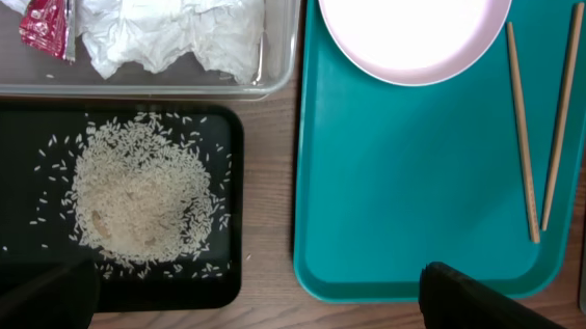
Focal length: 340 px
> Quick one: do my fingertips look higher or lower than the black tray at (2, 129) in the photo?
lower
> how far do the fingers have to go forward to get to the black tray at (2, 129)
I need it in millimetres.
212
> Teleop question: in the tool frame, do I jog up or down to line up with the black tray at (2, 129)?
down
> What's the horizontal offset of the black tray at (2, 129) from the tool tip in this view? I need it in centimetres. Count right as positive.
-23.5
